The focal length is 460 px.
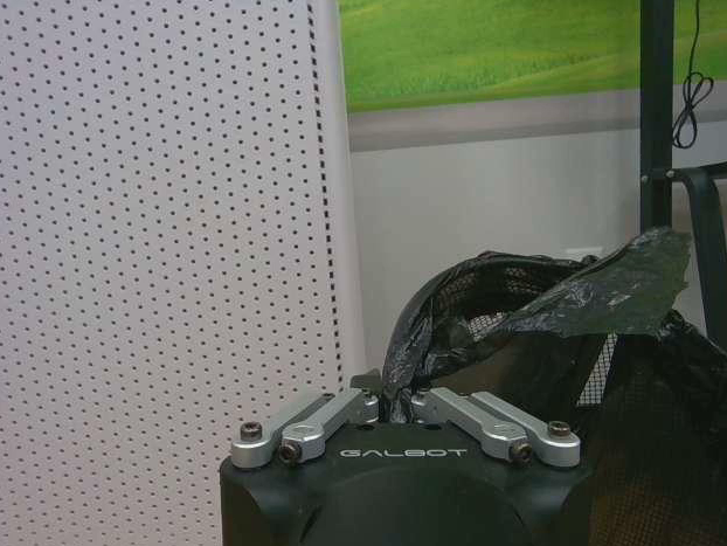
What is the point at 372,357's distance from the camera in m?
1.060

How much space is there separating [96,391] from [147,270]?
0.162 meters

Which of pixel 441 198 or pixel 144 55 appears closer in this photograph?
pixel 144 55

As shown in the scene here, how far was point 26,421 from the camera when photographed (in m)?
0.552

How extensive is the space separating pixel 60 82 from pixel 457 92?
764 millimetres

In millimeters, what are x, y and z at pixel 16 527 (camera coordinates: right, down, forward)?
(-434, 320, 572)

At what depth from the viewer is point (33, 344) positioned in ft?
1.770

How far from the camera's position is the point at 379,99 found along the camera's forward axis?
1018 mm

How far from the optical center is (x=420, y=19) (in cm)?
99.6

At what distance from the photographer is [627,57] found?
996mm

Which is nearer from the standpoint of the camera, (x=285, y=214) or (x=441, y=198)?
(x=285, y=214)

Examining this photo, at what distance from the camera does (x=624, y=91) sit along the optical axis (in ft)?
3.297

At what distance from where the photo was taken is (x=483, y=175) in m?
1.034

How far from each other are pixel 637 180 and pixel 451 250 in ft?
1.454

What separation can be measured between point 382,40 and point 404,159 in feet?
0.851

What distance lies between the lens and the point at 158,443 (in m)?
0.552

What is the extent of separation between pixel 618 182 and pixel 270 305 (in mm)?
876

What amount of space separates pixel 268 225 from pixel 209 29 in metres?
0.218

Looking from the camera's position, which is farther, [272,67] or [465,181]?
[465,181]

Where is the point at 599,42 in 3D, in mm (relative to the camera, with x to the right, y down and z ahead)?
(509, -499, 993)

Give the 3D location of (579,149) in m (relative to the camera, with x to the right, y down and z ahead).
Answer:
(0.479, -0.275, 1.022)
